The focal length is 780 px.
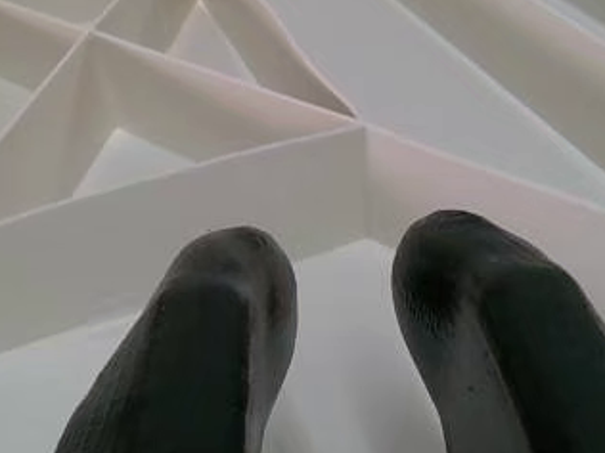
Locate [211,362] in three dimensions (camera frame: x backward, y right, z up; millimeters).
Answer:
(-65, -8, -11)

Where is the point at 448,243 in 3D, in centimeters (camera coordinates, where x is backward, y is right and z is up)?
(-8.7, 1.6, -0.2)

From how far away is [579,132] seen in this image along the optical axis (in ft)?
0.60

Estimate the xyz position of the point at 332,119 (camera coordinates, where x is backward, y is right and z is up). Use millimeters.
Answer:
(-164, 6, 23)

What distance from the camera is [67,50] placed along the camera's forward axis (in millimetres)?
197

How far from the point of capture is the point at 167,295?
0.243ft

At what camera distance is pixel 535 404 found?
0.209 ft

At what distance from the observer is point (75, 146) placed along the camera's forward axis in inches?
7.31

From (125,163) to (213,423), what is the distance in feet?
0.45

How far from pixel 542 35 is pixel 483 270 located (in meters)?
0.13

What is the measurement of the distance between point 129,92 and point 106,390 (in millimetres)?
139

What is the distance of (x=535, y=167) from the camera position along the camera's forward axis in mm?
176

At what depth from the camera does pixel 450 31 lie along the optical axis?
222 millimetres

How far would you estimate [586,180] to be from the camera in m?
0.17

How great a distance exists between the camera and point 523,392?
2.56 inches
